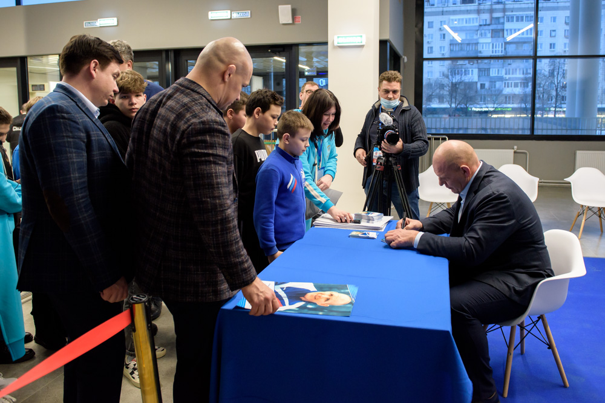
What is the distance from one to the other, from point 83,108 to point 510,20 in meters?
9.42

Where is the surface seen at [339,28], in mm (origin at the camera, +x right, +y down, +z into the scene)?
(445, -2077, 5684)

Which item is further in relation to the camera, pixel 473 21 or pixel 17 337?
pixel 473 21

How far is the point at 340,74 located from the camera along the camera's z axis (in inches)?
225

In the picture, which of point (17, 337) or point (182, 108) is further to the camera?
point (17, 337)

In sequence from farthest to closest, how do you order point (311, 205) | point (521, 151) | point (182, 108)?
point (521, 151) → point (311, 205) → point (182, 108)

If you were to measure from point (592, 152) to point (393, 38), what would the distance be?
4.26 m

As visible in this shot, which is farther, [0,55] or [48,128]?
[0,55]

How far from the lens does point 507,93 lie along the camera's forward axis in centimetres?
915

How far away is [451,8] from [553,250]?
26.6 feet

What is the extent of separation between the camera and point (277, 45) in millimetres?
7254

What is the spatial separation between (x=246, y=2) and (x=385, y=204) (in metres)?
5.02

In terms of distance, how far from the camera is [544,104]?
9008 mm

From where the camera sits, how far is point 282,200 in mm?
2160

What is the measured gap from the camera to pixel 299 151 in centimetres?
221

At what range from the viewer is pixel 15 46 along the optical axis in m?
8.06

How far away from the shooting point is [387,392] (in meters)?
1.28

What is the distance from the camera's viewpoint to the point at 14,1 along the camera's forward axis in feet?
26.5

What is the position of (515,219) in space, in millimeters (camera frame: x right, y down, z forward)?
(852, 70, 1904)

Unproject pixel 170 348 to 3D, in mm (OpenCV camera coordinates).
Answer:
(-701, 780, 2520)

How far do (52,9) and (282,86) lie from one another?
405 centimetres

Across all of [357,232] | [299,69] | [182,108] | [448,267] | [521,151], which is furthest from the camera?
[521,151]

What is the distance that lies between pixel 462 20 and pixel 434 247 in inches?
334
